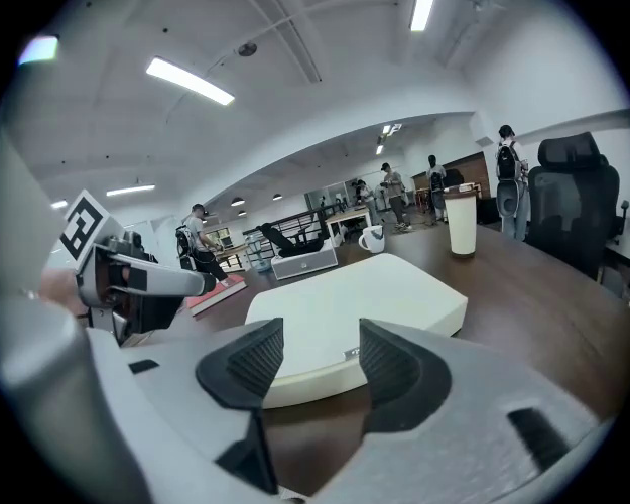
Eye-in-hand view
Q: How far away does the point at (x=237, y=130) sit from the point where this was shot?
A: 98.7 inches
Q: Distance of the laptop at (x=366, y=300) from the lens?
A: 8.8 inches
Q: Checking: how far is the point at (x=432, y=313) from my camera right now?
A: 6.0 inches
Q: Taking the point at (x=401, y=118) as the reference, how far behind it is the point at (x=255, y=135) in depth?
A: 29.8 inches
